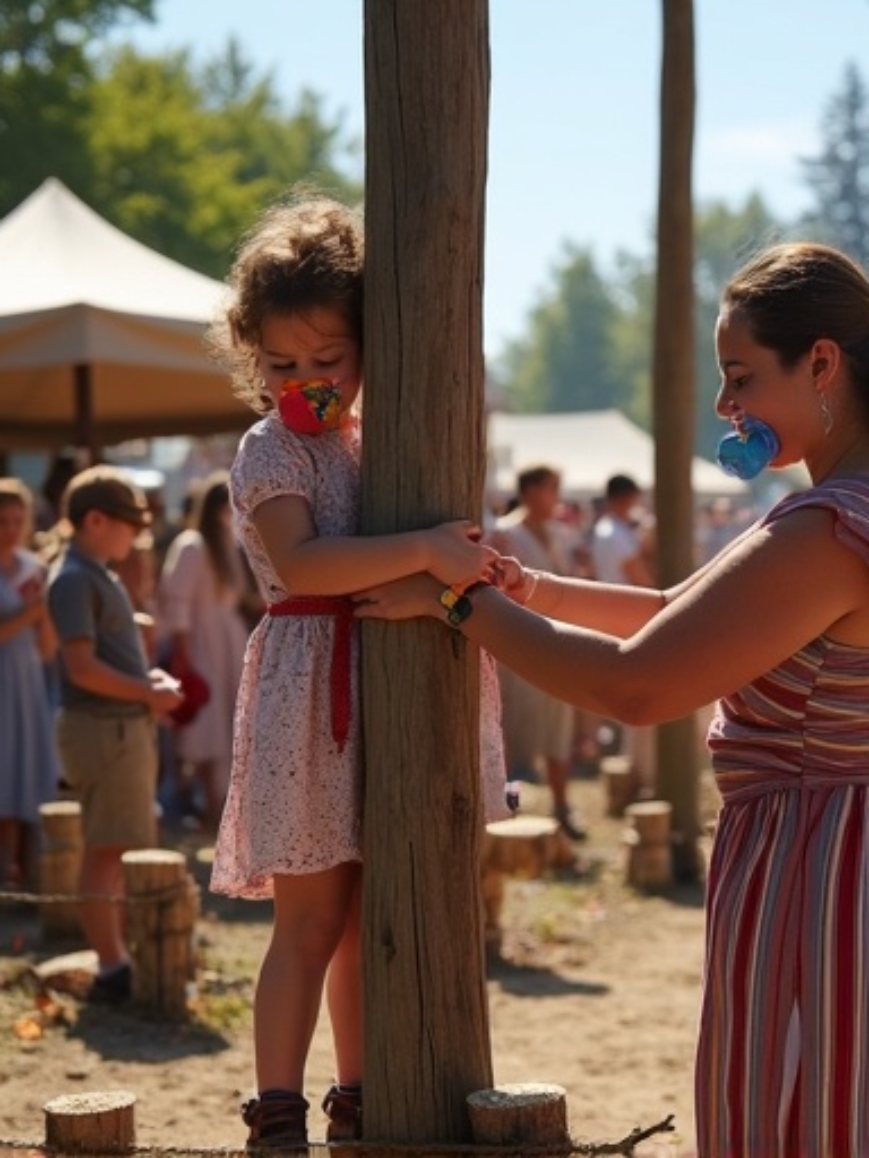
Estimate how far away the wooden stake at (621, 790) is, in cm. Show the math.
Edges: (612, 755), (620, 816)
Actual size ≈ 37.4 cm
Size in the image = √((620 - 612)² + (816 - 755)²) = 62 px
Focal length ≈ 2200 px
Depth = focal length · actual size / size in the image = 2200 · 37.4 / 62 = 1327.1 cm
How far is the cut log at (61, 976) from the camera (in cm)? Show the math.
Edges: (32, 970), (98, 969)
Actual size ≈ 23.3 cm
Size in the image = √((98 - 32)² + (970 - 969)²) = 66 px
Depth = focal length · actual size / size in the image = 2200 · 23.3 / 66 = 776.7 cm
